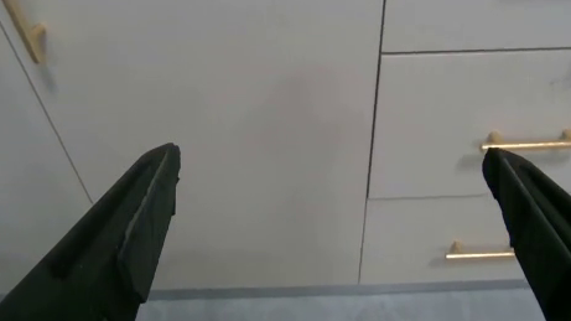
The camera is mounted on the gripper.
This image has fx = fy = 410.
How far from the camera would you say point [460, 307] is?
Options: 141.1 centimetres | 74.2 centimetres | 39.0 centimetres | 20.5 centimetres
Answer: 74.2 centimetres
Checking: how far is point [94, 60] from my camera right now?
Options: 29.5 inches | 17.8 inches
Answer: 17.8 inches
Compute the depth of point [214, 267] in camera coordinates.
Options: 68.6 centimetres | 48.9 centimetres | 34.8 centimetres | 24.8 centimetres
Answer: 68.6 centimetres
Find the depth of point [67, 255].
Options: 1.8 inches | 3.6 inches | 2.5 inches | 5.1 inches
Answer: 3.6 inches
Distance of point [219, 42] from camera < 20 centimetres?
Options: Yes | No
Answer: No
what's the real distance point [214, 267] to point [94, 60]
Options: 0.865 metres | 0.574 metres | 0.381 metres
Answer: 0.381 metres
